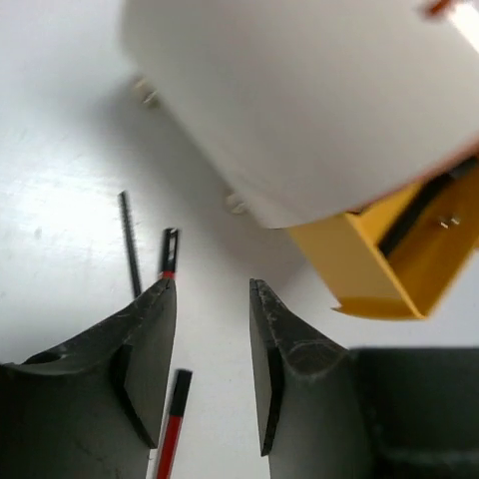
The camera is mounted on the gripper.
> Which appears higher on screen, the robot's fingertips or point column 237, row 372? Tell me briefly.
In the photo, the robot's fingertips appear higher than point column 237, row 372.
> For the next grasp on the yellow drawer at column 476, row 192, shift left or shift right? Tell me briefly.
From what I can see, right.
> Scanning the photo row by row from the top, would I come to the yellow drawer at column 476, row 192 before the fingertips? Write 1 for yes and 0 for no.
1.
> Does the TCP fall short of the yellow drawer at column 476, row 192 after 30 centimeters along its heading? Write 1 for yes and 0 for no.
0
